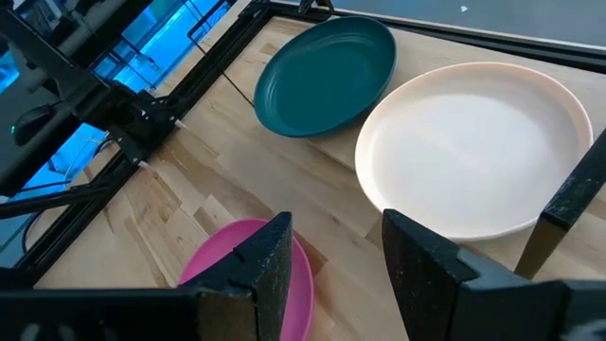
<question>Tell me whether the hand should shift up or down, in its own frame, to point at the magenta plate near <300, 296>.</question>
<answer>Down</answer>
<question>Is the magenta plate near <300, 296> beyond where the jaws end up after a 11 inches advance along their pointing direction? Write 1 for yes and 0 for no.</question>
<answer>0</answer>
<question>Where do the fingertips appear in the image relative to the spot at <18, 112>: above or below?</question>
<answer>Below</answer>
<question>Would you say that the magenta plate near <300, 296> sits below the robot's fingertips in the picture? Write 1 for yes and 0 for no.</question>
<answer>1</answer>
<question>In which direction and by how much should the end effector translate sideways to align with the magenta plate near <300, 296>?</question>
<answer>Left: 0.8 inches</answer>
